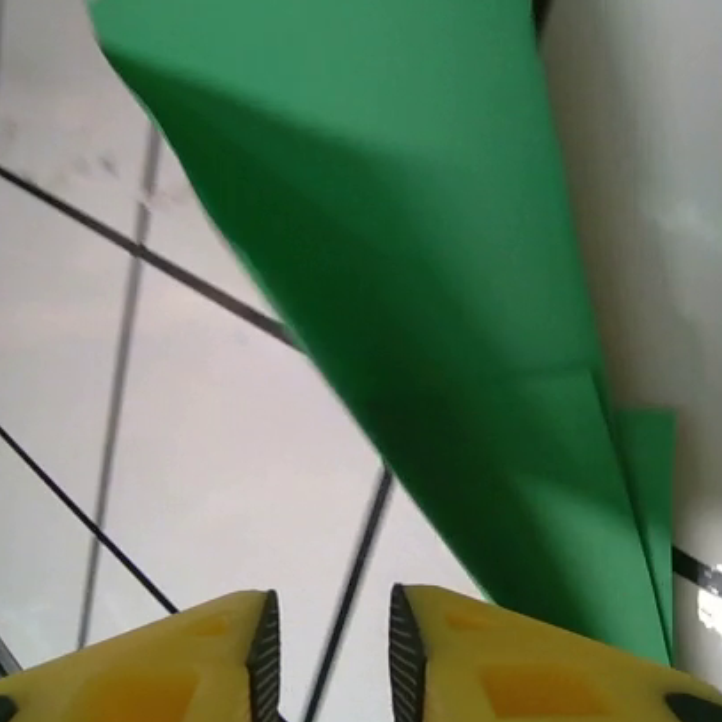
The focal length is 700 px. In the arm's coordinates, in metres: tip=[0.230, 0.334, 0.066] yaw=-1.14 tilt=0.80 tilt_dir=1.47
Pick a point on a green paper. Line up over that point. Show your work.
Green paper: pixel (343, 84)
Going straight down, the gripper lands at: (514, 527)
Error right in the picture ≈ -0.034 m
Error up in the picture ≈ 0.087 m
Picture right, in the arm's axes = (cos(yaw), sin(yaw)) = (cos(-1.14), sin(-1.14)) = (0.418, -0.909)
Picture up, in the arm's axes = (-sin(yaw), cos(yaw)) = (0.909, 0.418)
Move = error right × picture right + error up × picture up = -0.034 × (0.418, -0.909) + 0.087 × (0.909, 0.418) = (0.065, 0.067) m
New position = tip + move = (0.230, 0.334) + (0.065, 0.067) = (0.295, 0.401) m
Distance to move = √(0.065² + 0.067²) = 0.093 m
Lined up before moving (within 0.02 m)? 0.093 ≥ 0.02, so no
